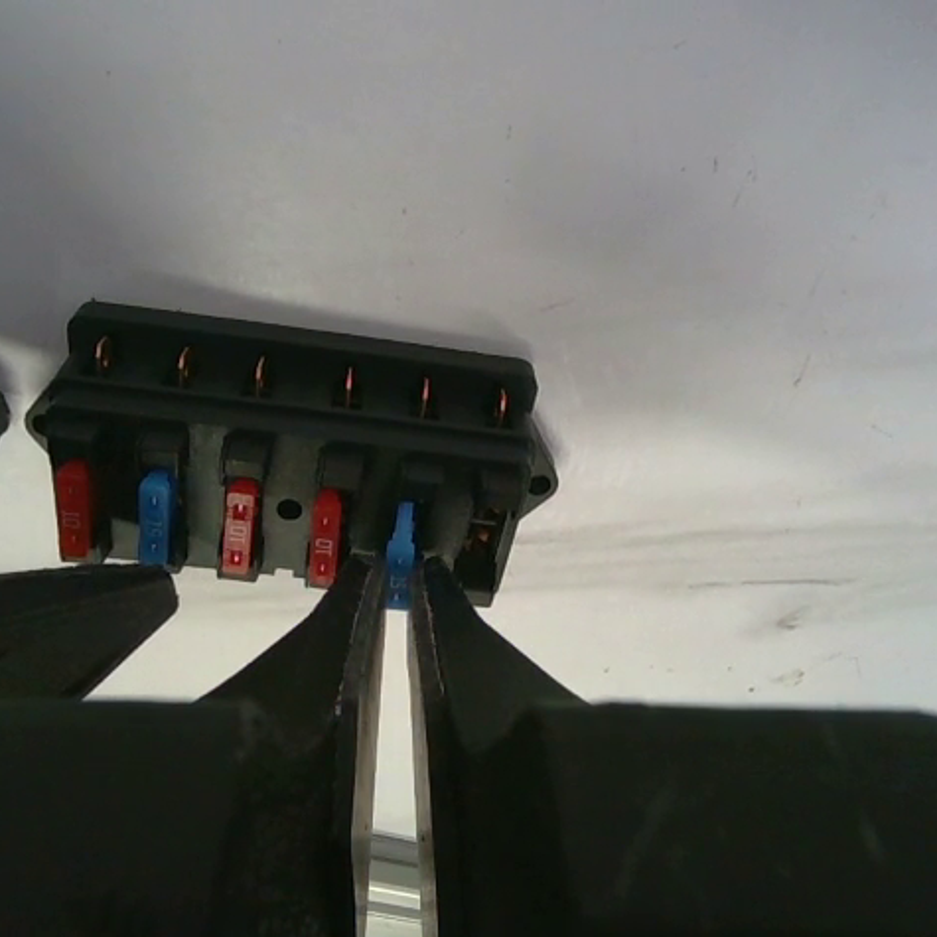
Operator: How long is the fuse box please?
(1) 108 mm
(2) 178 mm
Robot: (1)
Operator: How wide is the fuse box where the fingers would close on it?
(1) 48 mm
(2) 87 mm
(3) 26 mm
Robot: (1)
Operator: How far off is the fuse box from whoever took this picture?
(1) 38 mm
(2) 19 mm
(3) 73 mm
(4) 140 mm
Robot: (4)
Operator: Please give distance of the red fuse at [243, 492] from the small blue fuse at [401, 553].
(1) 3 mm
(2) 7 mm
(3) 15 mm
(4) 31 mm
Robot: (4)
